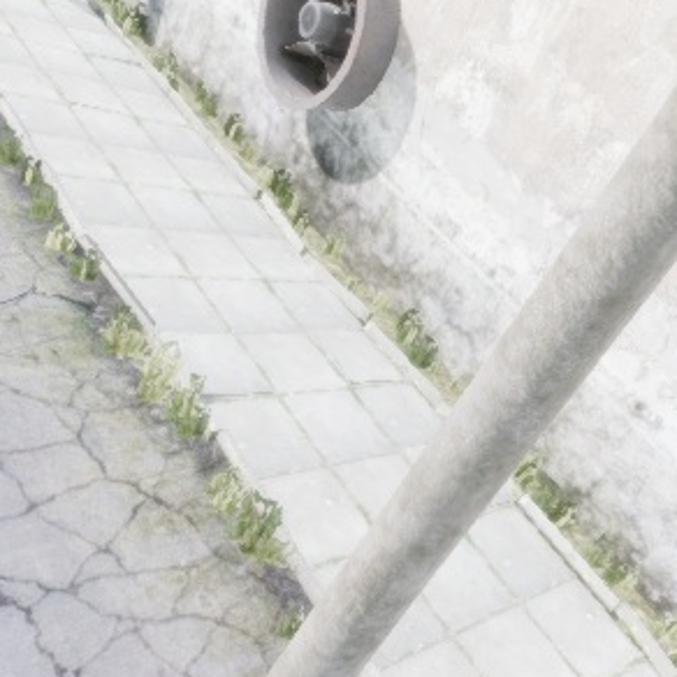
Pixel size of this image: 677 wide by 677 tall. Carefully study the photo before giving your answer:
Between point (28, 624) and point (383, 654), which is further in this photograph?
point (383, 654)

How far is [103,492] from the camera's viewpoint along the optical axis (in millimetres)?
5769

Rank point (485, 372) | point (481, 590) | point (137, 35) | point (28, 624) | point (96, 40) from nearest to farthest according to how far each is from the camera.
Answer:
point (485, 372), point (28, 624), point (481, 590), point (96, 40), point (137, 35)

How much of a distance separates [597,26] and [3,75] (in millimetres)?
7842

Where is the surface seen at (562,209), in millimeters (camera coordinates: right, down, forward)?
(2476, -1360, 8208)

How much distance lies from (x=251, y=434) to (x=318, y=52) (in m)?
5.93

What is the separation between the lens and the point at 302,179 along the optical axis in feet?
37.9

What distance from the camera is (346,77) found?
32.7ft

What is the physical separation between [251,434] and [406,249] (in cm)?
399

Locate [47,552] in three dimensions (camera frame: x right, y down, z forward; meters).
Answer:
(-2.01, 1.52, 5.15)

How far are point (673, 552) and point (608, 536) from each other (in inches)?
28.6

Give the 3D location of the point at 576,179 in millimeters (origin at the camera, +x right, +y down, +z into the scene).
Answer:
(2580, -1655, 8086)

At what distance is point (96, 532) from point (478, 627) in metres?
3.29

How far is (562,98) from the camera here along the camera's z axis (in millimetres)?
8213

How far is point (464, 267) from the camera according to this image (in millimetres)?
9245

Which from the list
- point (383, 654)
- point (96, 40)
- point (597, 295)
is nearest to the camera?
point (597, 295)

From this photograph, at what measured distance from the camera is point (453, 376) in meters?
9.41

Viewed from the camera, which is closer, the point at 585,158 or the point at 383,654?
the point at 383,654

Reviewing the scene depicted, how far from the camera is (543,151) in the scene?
8.39 meters

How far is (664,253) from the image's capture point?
9.35 feet

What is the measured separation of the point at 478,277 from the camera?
909 centimetres

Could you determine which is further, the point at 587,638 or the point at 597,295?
the point at 587,638

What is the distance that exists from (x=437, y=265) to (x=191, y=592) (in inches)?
220
